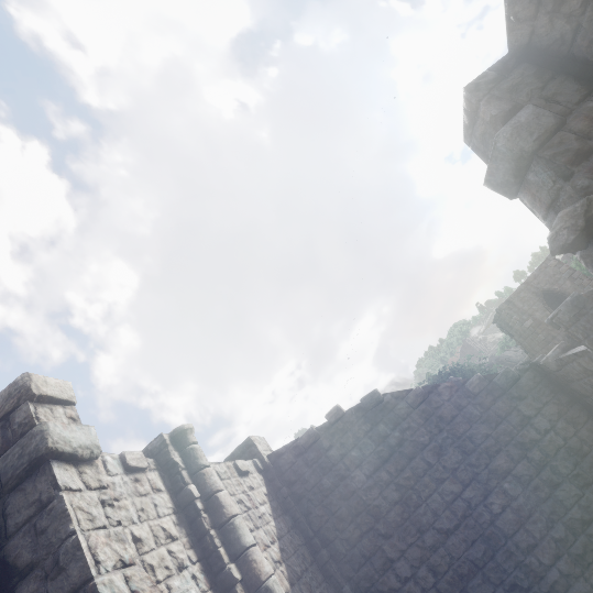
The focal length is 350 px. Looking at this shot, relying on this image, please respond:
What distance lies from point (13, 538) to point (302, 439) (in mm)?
9292

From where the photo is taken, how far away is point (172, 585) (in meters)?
5.91

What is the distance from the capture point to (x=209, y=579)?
668 cm

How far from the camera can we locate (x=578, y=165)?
3574mm

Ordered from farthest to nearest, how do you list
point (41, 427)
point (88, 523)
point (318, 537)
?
point (318, 537) > point (41, 427) > point (88, 523)

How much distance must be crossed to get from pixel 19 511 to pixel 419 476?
1006 cm

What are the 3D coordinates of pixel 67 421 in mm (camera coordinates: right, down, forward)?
(-3101, 1683, 4963)

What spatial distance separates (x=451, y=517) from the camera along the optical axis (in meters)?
10.2

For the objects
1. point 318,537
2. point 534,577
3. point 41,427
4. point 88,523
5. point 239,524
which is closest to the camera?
point 88,523

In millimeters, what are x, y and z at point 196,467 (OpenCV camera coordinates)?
(-2219, 3774, 8163)

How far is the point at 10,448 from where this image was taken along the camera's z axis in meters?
4.41

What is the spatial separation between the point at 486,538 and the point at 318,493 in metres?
4.78

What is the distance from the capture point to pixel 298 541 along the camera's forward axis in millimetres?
10568

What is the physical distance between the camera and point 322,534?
36.5 ft

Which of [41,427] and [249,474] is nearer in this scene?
[41,427]

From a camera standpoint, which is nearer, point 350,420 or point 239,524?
point 239,524

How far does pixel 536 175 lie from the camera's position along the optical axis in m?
3.90

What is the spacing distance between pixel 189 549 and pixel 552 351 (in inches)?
403

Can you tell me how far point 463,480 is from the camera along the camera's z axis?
1048cm

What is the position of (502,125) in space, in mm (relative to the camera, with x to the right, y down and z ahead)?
(2484, -2064, 4072)

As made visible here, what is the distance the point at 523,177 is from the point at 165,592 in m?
7.76

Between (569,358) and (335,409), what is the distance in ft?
23.0

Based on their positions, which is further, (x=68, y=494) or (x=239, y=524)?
(x=239, y=524)
